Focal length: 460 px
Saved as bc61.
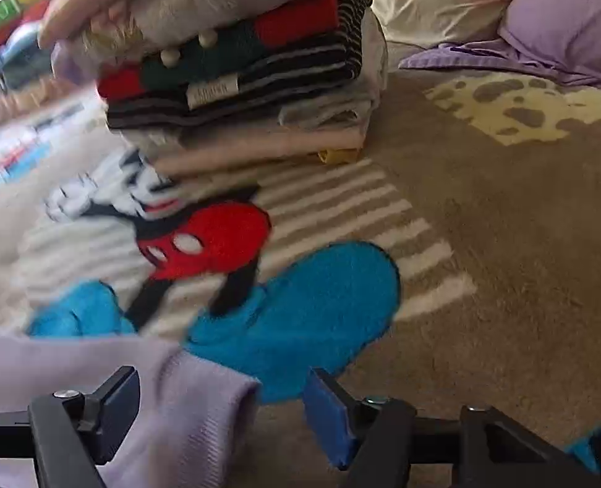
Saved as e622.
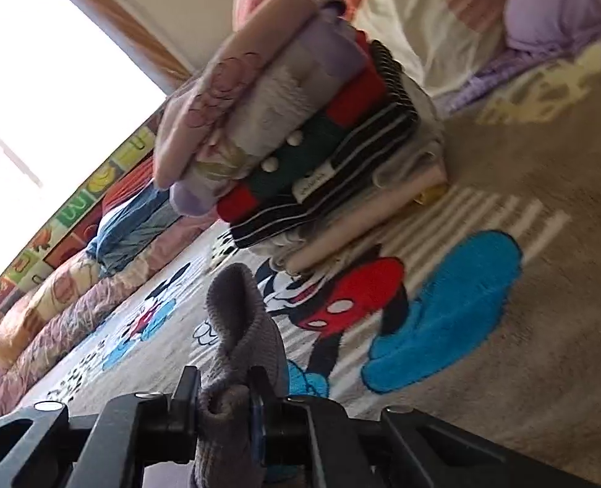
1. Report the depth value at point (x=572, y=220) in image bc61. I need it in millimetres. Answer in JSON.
{"answer_mm": 197}
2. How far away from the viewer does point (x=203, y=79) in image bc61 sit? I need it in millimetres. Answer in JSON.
{"answer_mm": 295}
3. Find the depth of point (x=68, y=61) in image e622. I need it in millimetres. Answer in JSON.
{"answer_mm": 1664}
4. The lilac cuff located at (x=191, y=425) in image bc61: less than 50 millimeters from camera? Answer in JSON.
{"answer": false}
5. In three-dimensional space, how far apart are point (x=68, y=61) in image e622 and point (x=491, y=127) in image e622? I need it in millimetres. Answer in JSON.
{"answer_mm": 1842}
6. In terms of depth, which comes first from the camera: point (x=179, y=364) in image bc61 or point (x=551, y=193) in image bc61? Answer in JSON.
{"answer": "point (x=179, y=364) in image bc61"}
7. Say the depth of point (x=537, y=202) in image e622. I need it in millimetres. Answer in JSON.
{"answer_mm": 236}
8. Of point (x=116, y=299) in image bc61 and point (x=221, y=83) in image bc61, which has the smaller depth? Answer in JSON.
{"answer": "point (x=116, y=299) in image bc61"}
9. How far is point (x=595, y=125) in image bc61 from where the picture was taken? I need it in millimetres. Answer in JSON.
{"answer_mm": 258}
